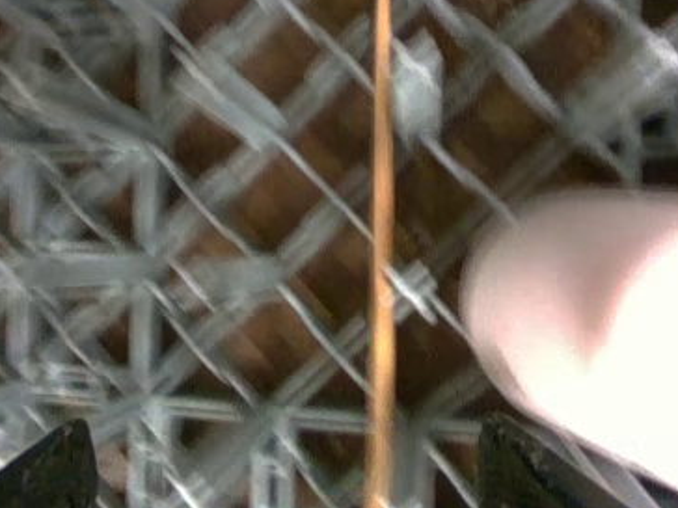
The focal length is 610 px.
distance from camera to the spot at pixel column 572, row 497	0.070 m
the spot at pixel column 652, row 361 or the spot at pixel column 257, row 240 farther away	the spot at pixel column 257, row 240
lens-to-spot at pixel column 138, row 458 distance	0.234 m
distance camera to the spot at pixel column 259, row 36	0.232 m
